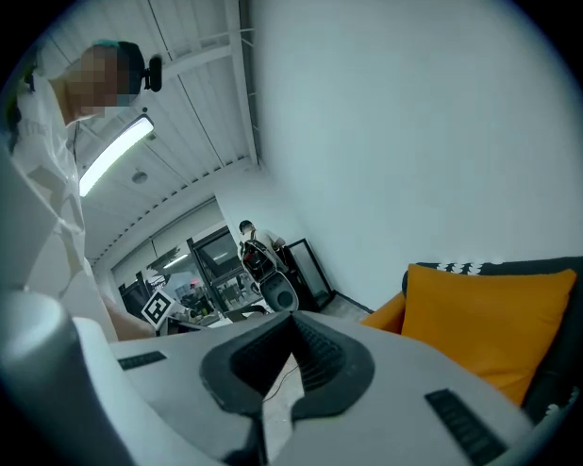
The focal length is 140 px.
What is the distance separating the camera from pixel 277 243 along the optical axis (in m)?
1.518

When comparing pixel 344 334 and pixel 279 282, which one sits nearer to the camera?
pixel 344 334

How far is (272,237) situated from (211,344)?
4.854ft

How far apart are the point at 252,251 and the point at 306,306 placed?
0.771 m

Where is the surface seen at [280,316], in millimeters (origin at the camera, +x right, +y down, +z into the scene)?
(-8, 61, 95)

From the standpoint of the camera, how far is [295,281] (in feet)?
4.405

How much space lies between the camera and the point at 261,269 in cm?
132.8

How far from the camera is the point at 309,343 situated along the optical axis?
7.8cm

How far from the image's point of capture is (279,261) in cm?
135.3

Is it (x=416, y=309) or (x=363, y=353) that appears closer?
(x=363, y=353)

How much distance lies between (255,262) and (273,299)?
398mm

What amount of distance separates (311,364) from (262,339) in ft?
0.137

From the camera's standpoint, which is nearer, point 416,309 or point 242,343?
point 242,343

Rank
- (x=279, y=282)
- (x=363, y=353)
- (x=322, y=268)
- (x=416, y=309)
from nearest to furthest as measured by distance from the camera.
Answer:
(x=363, y=353) → (x=416, y=309) → (x=279, y=282) → (x=322, y=268)

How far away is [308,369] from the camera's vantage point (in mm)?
76

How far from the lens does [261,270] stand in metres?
1.329

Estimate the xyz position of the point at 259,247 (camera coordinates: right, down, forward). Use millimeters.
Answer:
(-290, 134, 1291)

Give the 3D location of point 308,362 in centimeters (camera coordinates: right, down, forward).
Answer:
(1.2, 8.9, 7.7)

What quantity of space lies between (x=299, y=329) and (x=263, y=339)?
32 mm

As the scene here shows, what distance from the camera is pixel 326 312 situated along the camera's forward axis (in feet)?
4.862

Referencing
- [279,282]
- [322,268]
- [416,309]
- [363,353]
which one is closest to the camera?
[363,353]

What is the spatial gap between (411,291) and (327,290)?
1437 millimetres

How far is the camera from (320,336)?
0.069m
